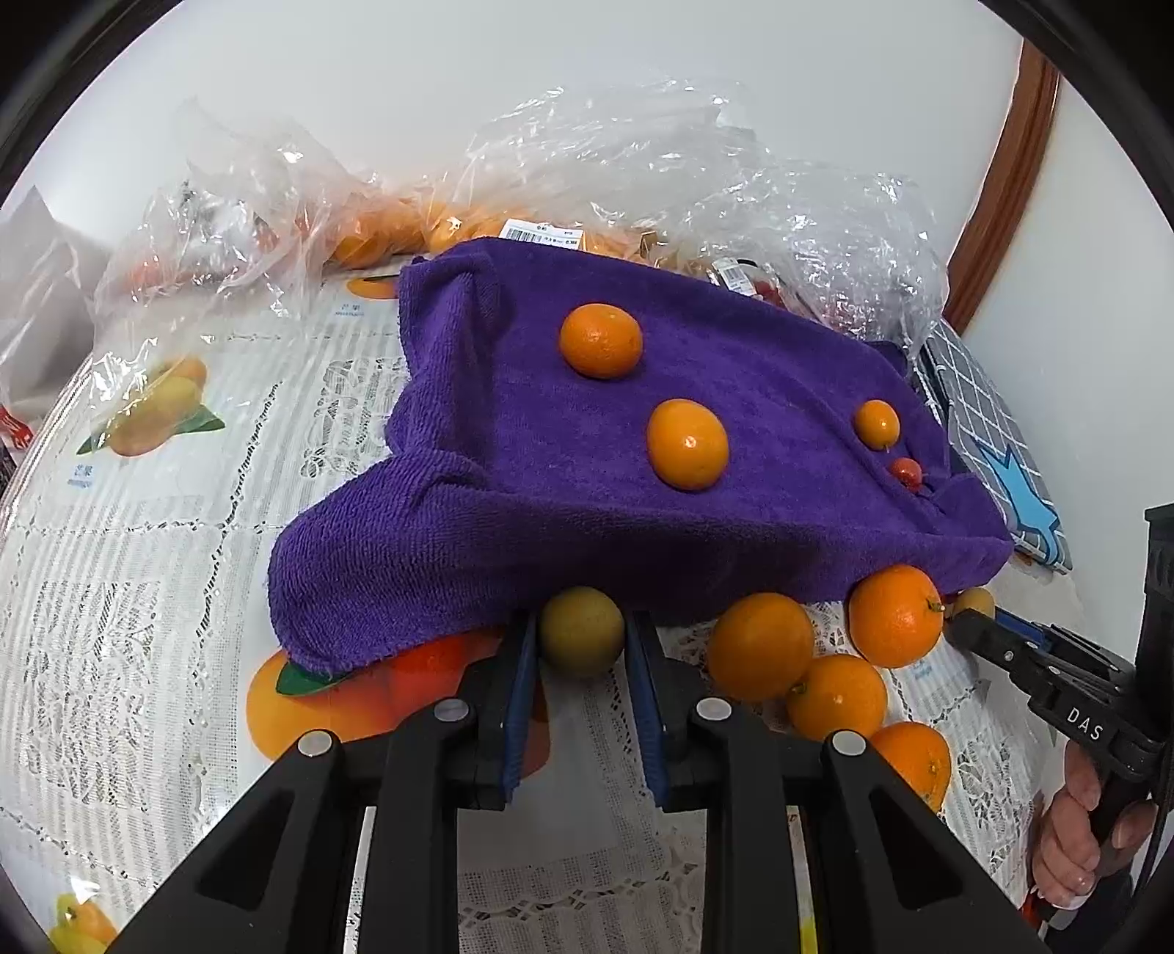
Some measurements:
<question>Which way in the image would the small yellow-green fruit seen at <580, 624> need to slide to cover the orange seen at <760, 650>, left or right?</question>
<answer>right</answer>
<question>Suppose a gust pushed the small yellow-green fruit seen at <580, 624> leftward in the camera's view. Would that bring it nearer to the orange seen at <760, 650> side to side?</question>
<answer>no</answer>
